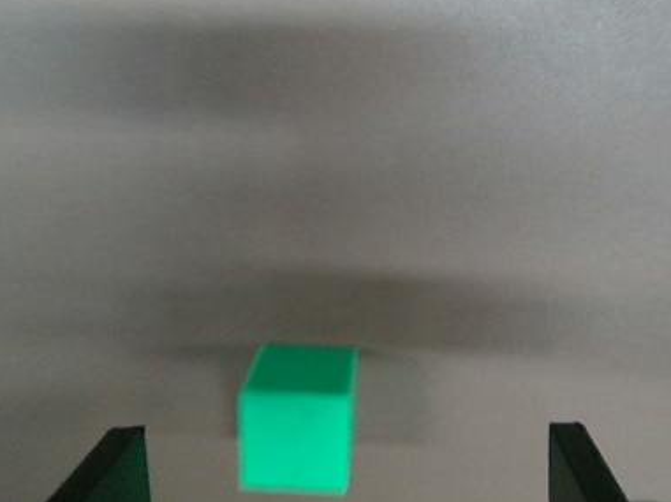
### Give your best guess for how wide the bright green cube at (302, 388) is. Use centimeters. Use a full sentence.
The width of the bright green cube at (302, 388) is 3.6 centimeters.

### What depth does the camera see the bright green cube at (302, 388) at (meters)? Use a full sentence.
Looking through the camera, the bright green cube at (302, 388) is about 0.214 meters away.

